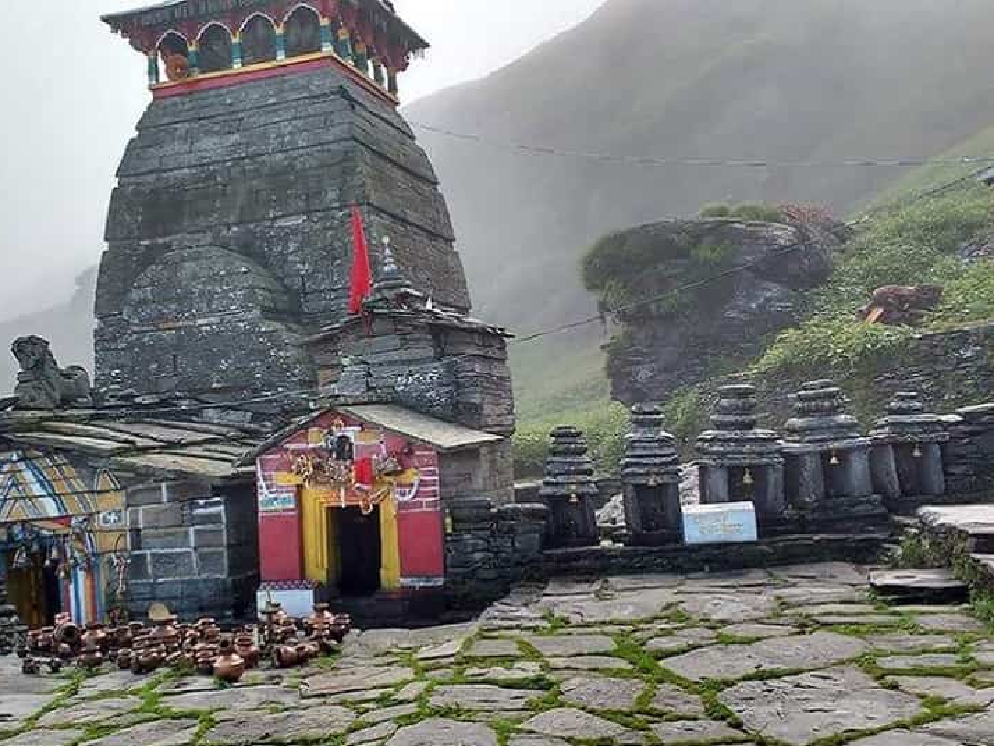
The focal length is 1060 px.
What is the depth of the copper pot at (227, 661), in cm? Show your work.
Endpoints: (228, 639), (228, 683)
Physical size ≈ 31.2 cm
Size in the image = 683 − 639 = 44 px
Depth = focal length × physical size ÷ size in the image = 1060 × 31.2 ÷ 44 = 751.6 cm
